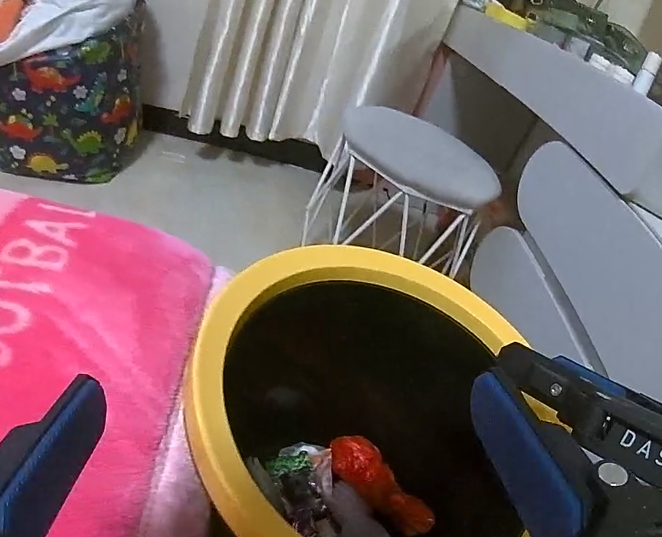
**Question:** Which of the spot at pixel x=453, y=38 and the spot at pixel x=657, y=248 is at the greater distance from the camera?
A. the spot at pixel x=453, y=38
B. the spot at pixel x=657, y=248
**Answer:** A.

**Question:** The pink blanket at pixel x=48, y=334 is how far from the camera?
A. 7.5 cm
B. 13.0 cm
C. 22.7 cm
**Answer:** C.

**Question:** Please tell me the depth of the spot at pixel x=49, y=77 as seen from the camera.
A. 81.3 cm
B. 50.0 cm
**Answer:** A.

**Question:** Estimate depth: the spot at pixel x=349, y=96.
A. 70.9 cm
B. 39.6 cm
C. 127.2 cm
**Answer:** C.

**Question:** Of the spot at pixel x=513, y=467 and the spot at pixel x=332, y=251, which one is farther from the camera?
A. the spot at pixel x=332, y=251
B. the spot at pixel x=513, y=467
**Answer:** A.

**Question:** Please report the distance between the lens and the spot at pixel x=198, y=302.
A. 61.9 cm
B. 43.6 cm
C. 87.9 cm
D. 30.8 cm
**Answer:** D.

